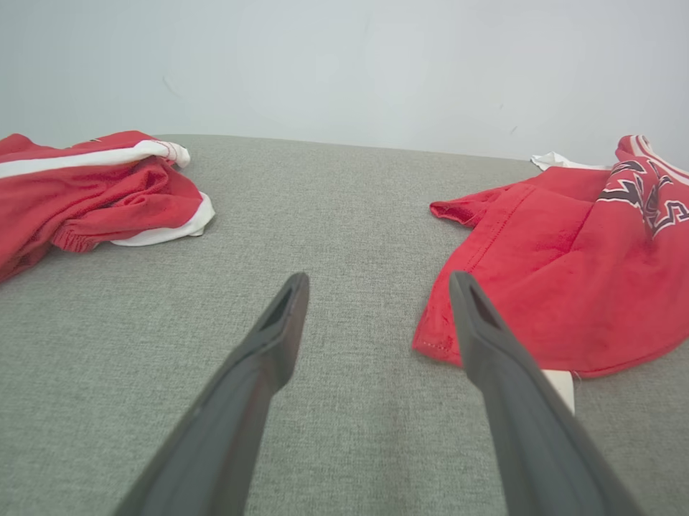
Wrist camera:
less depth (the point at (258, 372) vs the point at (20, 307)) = The point at (258, 372)
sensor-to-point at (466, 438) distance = 15.8 centimetres
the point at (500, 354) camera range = 7.3 centimetres
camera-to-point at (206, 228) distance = 27.5 centimetres
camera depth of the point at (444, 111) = 59.4 centimetres
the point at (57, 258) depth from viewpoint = 24.7 centimetres
